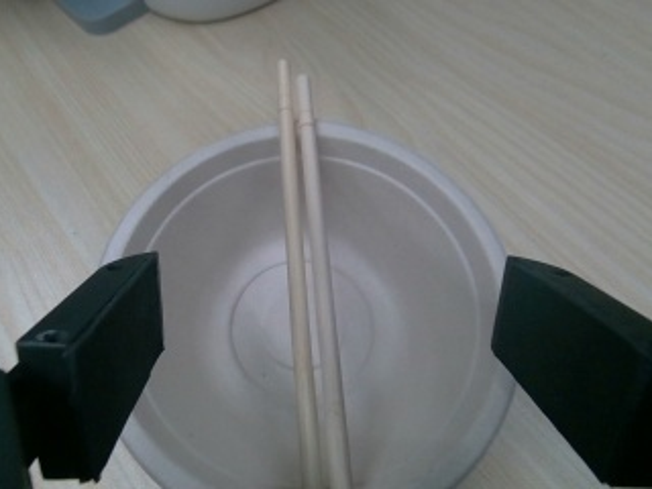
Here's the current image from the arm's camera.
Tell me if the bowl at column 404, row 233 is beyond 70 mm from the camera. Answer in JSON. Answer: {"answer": true}
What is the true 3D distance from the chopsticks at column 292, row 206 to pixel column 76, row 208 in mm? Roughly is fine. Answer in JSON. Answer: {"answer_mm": 113}
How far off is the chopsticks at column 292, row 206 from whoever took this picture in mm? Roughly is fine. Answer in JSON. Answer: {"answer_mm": 145}
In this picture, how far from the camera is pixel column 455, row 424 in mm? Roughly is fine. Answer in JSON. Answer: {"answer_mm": 129}
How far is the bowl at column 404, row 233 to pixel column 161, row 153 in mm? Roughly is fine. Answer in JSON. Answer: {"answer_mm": 121}
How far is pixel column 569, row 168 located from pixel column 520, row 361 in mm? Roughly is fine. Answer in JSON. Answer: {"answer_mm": 160}
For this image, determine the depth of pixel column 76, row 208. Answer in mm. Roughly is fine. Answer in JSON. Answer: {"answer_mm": 192}
